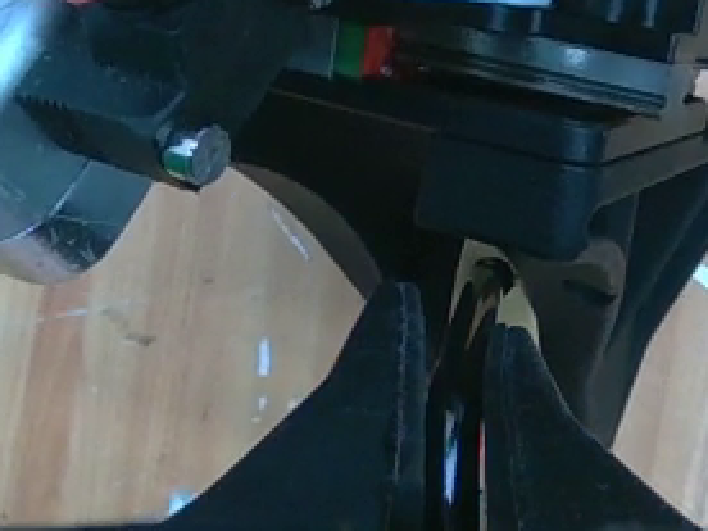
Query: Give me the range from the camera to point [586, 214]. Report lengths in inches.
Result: Around 5.2 in.
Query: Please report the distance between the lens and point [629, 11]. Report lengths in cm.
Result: Around 12.9 cm.
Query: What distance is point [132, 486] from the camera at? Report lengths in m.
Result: Around 0.282 m.
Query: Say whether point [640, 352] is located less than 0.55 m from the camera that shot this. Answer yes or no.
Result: Yes.
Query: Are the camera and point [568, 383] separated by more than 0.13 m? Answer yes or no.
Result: Yes.
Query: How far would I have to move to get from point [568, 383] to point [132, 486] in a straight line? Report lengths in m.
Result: Around 0.130 m.
